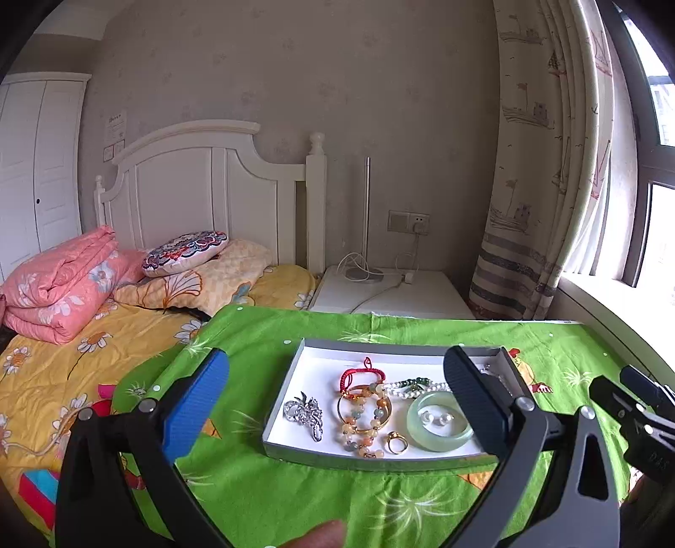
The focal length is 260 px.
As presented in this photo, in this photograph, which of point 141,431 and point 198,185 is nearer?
point 141,431

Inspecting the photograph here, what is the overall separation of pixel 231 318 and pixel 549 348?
1.910 ft

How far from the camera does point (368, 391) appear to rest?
269 mm

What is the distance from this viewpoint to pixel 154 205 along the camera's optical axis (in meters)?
1.099

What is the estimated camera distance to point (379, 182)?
1003 millimetres

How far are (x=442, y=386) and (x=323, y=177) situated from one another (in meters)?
0.886

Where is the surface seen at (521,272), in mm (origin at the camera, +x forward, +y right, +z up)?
(696, 604, 18)

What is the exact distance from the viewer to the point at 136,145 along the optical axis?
957 millimetres

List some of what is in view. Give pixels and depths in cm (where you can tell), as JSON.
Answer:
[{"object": "curtain", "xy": [540, 169], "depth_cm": 57.4}, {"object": "pale green jade bangle", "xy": [439, 439]}, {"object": "red cord bracelet", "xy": [362, 375]}, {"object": "white nightstand", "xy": [392, 295], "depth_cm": 86.8}, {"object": "grey-rimmed white tray", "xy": [279, 405], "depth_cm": 24.1}, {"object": "beaded bangle", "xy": [363, 409]}]

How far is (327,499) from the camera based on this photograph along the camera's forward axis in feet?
0.534

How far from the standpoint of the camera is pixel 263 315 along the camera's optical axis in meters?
0.449

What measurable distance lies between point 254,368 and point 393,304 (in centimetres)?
57.3

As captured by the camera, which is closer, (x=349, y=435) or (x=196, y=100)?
(x=349, y=435)

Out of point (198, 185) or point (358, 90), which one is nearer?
point (358, 90)

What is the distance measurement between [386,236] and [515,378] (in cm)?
87.2

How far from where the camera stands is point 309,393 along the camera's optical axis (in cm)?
28.3

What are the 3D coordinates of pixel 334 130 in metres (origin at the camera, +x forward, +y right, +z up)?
(0.942, -0.007, 0.599)

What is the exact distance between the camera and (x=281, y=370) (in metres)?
0.321
